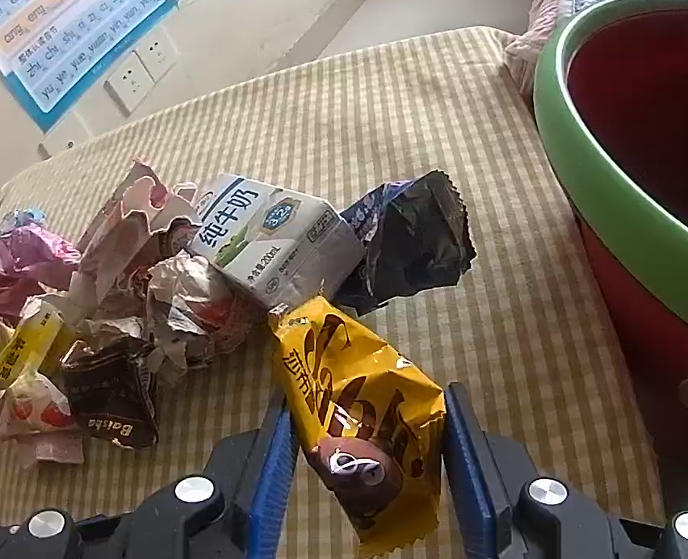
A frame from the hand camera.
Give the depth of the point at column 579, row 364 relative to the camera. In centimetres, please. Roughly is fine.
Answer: 21
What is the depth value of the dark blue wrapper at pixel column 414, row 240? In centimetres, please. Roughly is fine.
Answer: 20
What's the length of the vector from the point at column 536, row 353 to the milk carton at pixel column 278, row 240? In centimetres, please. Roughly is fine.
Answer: 13
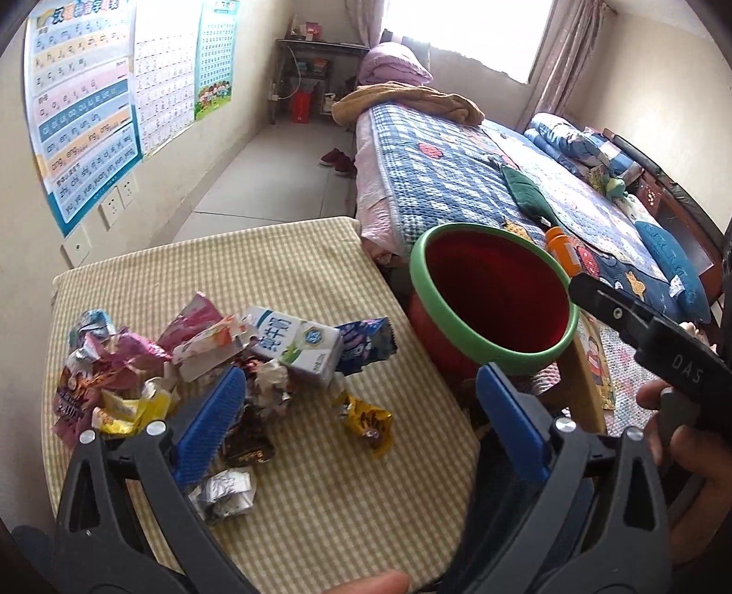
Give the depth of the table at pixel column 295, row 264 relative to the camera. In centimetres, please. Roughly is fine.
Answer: 41
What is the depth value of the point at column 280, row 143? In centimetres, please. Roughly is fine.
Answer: 168
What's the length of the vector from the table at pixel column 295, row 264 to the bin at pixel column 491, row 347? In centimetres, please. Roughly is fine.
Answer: 29
